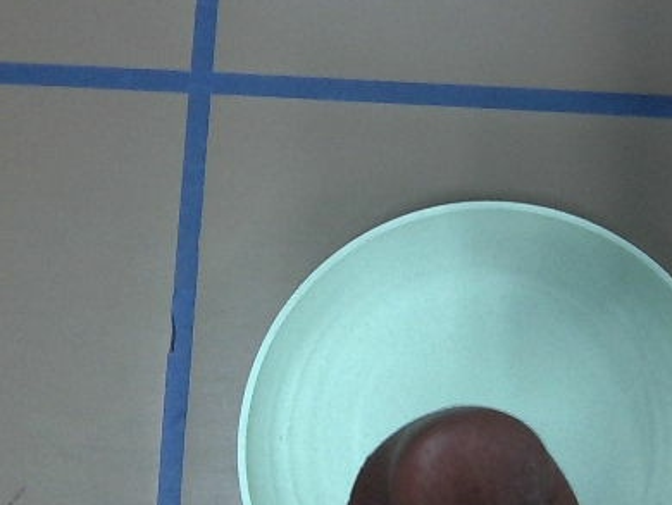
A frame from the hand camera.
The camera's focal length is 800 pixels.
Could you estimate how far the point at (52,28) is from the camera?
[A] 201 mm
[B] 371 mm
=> B
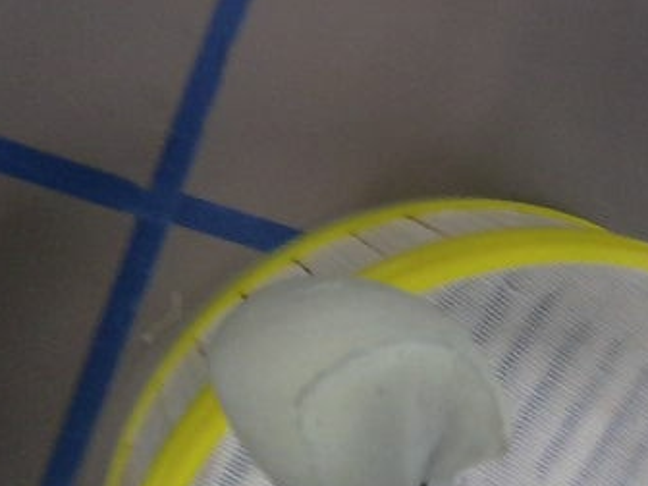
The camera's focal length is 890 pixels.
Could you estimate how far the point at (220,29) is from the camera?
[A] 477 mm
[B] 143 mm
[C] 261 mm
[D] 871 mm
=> C
